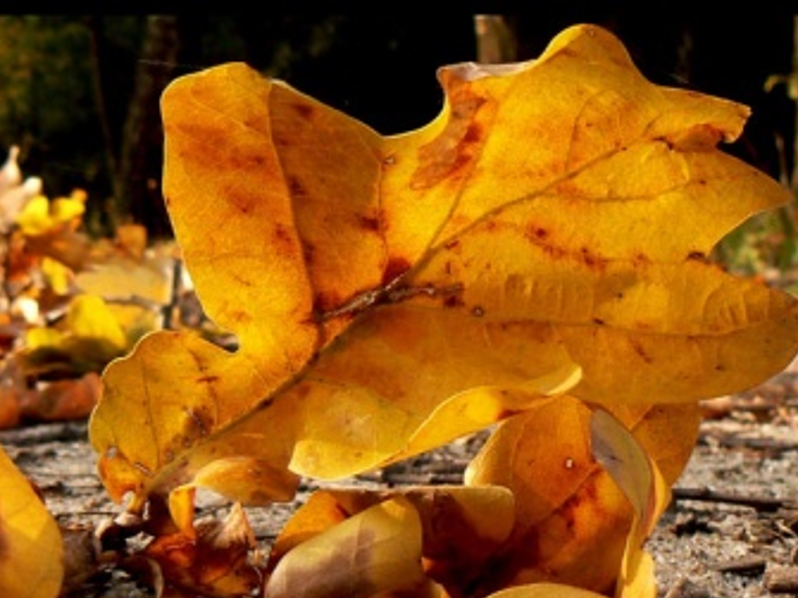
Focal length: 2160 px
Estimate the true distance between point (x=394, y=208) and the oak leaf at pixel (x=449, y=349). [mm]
18
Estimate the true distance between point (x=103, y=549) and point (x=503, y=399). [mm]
58
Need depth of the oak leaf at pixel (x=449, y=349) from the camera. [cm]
25.3
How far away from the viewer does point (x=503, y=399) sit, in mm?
233
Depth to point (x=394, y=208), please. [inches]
9.9
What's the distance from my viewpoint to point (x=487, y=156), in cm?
24.6
